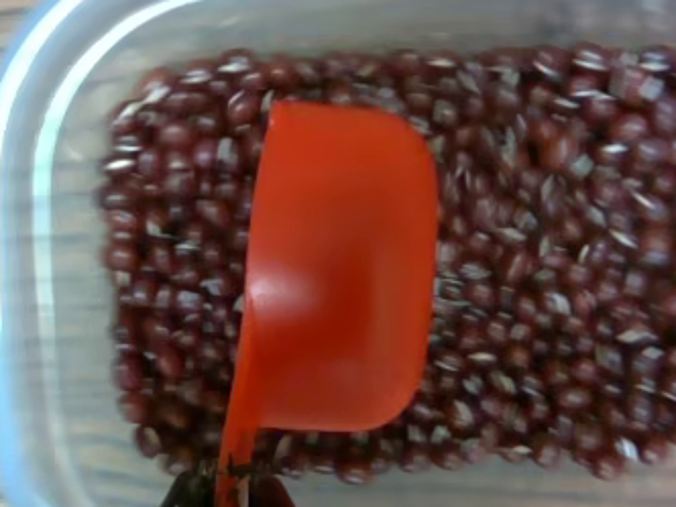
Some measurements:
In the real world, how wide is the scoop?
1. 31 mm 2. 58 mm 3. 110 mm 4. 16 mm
1.
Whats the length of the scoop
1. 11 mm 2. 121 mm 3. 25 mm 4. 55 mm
4.
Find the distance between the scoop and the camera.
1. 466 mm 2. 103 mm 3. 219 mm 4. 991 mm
2.
